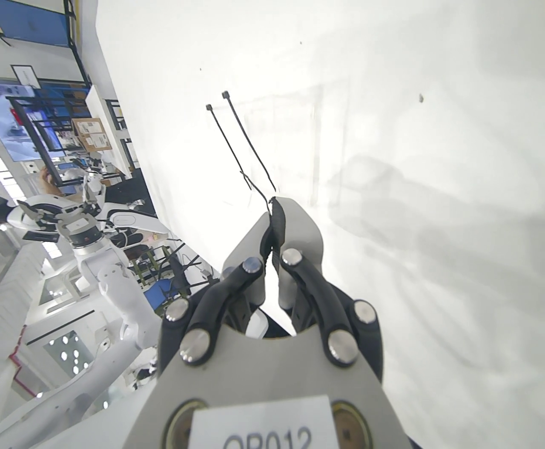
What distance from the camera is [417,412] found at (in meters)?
0.167

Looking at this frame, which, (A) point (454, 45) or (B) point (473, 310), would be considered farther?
(B) point (473, 310)

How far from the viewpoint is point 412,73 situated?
102 mm

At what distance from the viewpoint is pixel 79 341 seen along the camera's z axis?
157.85 inches

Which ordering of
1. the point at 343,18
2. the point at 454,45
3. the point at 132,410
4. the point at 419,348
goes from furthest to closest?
the point at 132,410 → the point at 419,348 → the point at 343,18 → the point at 454,45

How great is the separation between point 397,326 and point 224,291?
15.7 centimetres

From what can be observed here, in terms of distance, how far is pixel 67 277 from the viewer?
4.166 metres

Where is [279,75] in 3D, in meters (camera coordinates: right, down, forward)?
(0.004, -0.116, 0.159)

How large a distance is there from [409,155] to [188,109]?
0.977 ft

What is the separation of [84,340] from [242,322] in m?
6.289

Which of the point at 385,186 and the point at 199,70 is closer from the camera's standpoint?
the point at 385,186

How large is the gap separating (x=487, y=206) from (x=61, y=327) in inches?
250.64

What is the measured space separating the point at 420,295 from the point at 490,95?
12.3cm

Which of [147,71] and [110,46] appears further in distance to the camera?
[110,46]

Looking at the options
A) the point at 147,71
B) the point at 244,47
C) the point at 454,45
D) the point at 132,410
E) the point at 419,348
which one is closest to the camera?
the point at 454,45

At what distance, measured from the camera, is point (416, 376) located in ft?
0.516

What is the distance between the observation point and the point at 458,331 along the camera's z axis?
126mm

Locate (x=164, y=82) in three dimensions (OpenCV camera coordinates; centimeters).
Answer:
(-18.1, -21.7, 31.3)

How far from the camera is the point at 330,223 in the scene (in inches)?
6.77

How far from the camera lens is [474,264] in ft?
0.362

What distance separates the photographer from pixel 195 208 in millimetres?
409

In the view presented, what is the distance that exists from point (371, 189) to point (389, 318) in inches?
4.32

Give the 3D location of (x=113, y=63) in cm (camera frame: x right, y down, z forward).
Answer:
(-42.2, -39.6, 49.3)
